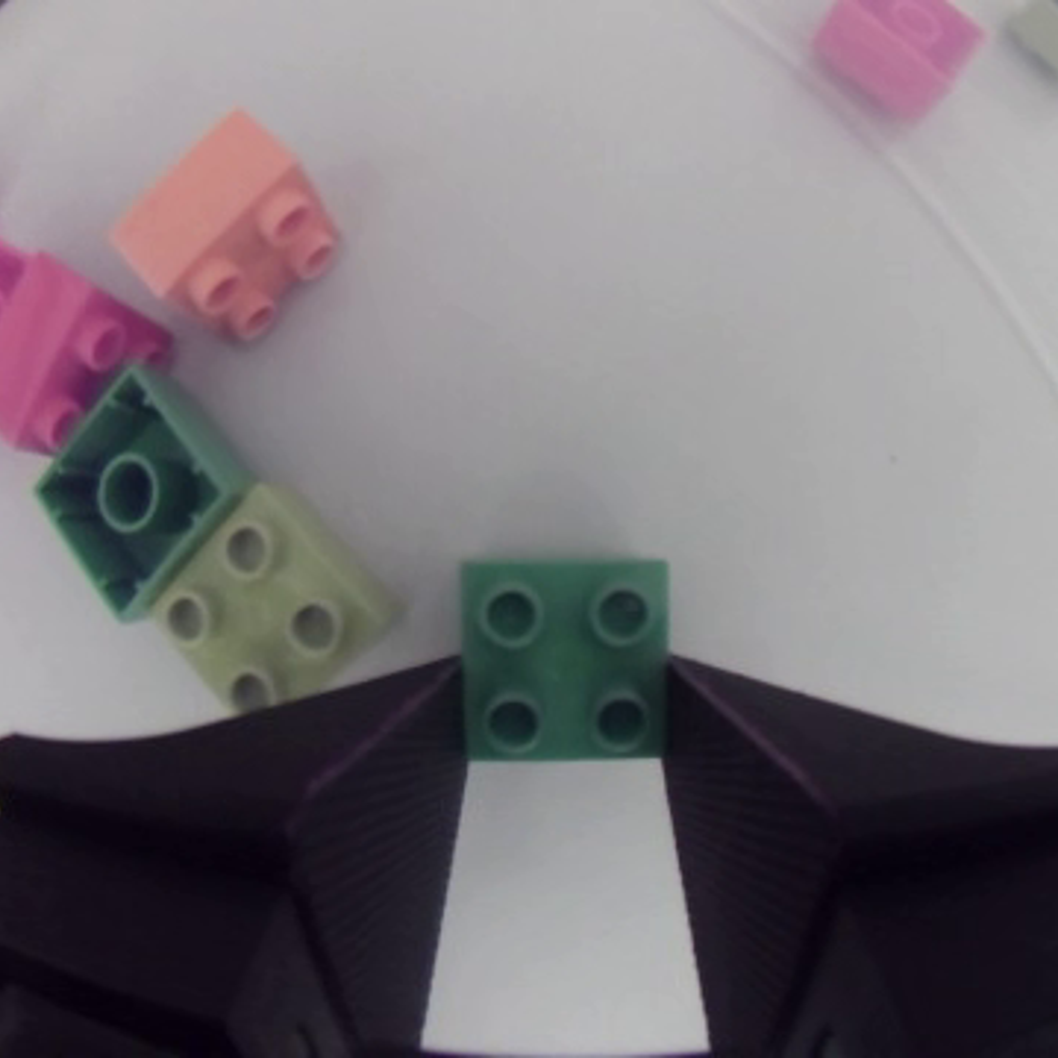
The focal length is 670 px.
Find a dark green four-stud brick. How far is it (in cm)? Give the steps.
Location: (565, 656)
Endpoints: (462, 659), (668, 659)
Apparent size = 668 - 462 = 206 px
Actual size ≈ 3.1 cm
Distance from the camera = focal length * actual size / apparent size = 670 * 3.1 / 206 = 10.1 cm
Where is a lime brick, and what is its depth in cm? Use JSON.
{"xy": [271, 603], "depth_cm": 9.6}
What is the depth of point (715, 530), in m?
0.123
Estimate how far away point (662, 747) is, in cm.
9.6
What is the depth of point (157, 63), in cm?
11.9
